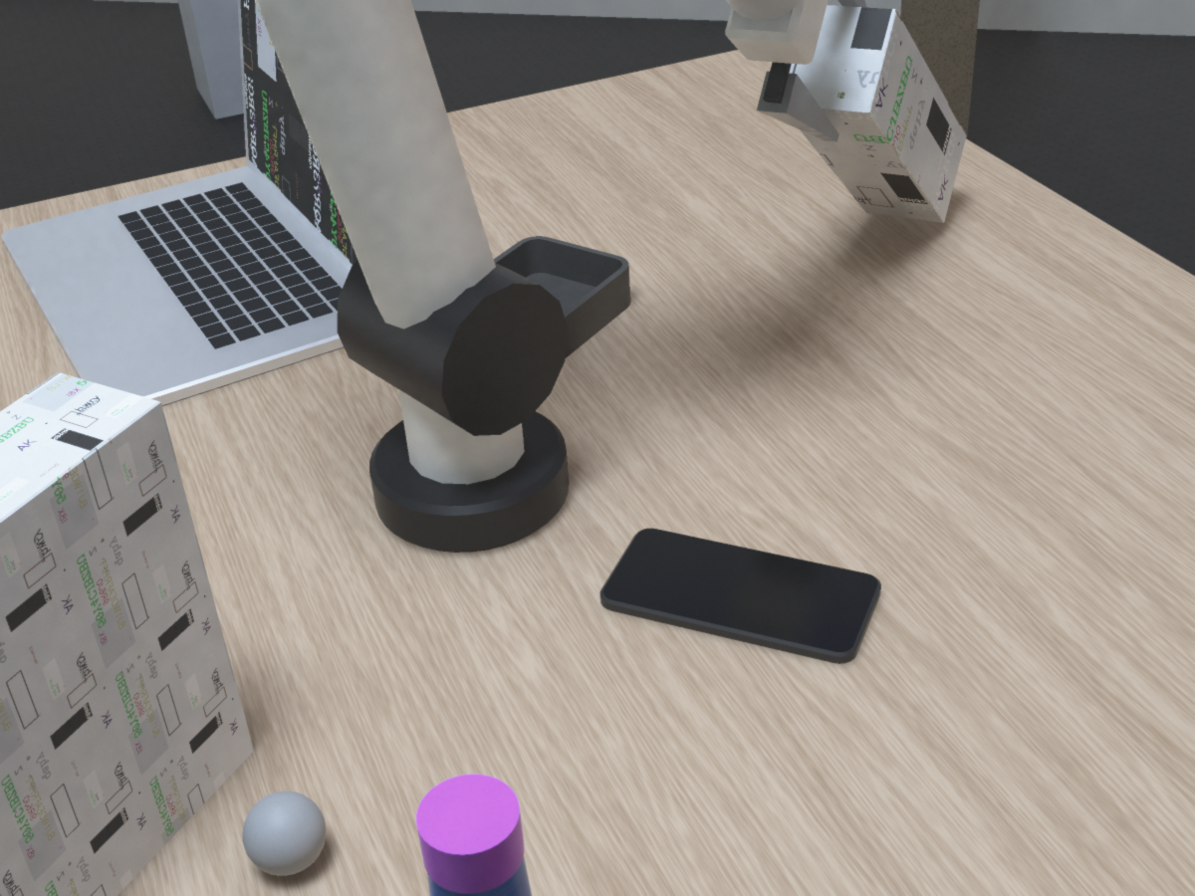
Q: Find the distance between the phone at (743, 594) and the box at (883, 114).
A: 375 mm
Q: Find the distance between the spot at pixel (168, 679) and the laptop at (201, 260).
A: 577 mm
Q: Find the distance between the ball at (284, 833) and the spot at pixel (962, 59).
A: 2540 mm
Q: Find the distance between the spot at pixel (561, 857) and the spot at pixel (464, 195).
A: 345 mm
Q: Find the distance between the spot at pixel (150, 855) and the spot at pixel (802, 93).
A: 592 mm
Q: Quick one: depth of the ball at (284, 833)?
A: 687 mm
